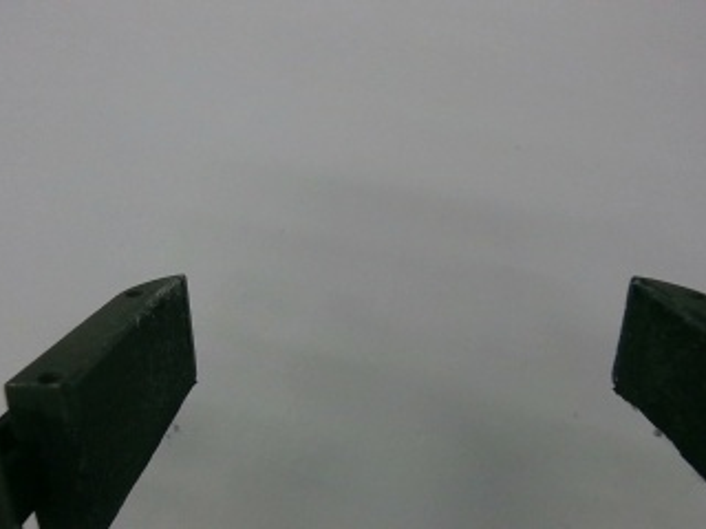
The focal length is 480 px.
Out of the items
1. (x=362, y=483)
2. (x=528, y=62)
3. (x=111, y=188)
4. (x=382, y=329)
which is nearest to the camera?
(x=362, y=483)

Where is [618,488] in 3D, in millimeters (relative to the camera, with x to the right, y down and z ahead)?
(65, 55, 116)

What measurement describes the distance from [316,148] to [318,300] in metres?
0.065

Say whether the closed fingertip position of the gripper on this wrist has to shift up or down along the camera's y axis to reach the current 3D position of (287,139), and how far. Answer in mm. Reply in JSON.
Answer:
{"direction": "up", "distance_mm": 53}

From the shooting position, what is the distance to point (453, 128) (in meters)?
0.189

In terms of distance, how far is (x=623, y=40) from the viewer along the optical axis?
23.5cm

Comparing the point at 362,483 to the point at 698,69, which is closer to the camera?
the point at 362,483

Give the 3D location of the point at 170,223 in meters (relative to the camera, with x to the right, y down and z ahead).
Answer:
(-0.058, -0.013, 0.154)

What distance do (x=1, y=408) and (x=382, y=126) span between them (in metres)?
0.149

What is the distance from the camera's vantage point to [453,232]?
0.520 ft

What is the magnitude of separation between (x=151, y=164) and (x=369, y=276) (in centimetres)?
8.8

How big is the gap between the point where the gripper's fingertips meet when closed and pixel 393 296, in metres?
0.031

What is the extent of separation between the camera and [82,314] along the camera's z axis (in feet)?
0.439

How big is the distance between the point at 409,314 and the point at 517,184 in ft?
0.229

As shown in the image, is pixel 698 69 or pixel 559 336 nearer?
pixel 559 336

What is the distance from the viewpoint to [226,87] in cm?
19.5

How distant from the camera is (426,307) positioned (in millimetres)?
142

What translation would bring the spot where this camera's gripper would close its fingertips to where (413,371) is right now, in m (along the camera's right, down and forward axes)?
(0.006, 0.023, 0.018)

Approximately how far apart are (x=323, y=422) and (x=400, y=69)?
0.156 m

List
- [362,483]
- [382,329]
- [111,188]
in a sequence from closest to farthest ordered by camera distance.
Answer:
[362,483]
[382,329]
[111,188]

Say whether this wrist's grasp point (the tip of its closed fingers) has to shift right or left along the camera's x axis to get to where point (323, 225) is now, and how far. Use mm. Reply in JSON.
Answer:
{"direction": "left", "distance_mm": 20}

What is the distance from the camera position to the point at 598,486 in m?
0.116

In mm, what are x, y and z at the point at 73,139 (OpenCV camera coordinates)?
(-101, -45, 174)

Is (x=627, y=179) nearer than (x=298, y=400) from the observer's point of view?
No

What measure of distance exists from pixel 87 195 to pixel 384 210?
9.9 centimetres

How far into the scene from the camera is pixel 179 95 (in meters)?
0.191

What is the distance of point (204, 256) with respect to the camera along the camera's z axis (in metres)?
0.148
